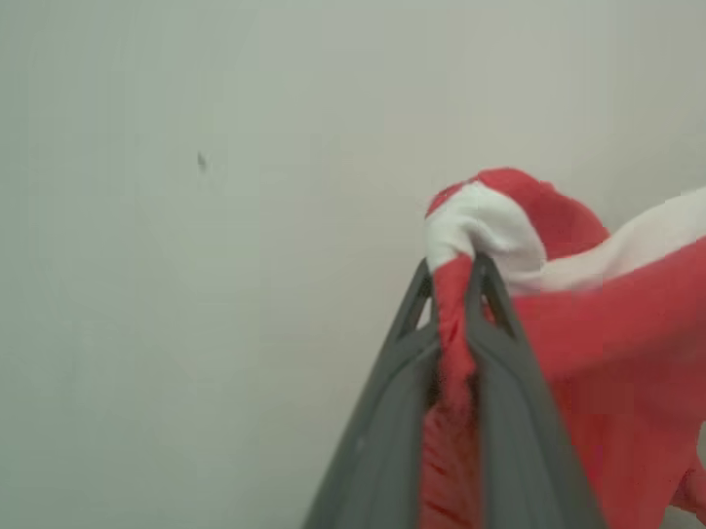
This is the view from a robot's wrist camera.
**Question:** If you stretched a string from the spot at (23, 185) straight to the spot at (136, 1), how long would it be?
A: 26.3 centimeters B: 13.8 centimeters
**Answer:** B

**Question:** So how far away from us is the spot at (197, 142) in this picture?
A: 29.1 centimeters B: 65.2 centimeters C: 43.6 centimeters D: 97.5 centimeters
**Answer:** A

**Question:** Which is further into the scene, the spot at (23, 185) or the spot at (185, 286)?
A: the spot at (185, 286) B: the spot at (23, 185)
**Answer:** A

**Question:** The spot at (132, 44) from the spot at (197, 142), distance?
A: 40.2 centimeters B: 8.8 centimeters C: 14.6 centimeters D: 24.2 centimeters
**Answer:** B

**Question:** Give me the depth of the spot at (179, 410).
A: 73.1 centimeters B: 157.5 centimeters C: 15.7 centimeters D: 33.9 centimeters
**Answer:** D

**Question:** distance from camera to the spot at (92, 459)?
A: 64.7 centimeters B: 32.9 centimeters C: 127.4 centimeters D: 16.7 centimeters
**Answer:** B

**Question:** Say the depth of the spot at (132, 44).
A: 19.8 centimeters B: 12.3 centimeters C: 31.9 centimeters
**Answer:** C

